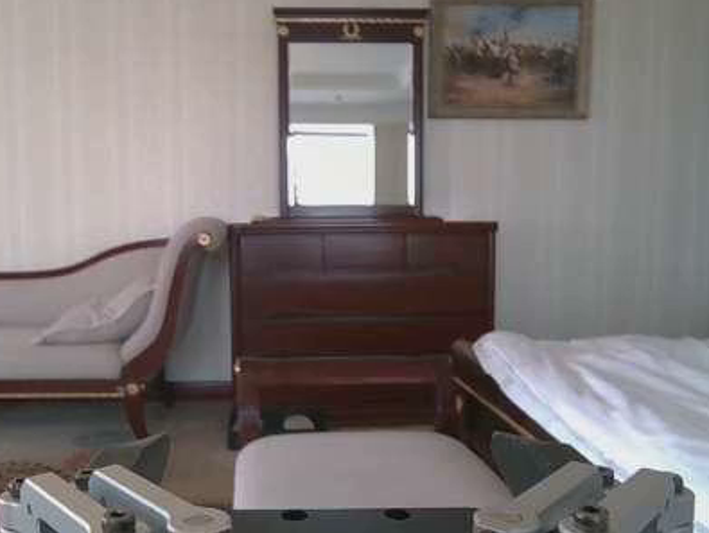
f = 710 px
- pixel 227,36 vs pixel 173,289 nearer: pixel 173,289
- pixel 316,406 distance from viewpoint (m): 3.02
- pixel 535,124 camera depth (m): 3.64
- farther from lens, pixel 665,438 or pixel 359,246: pixel 359,246
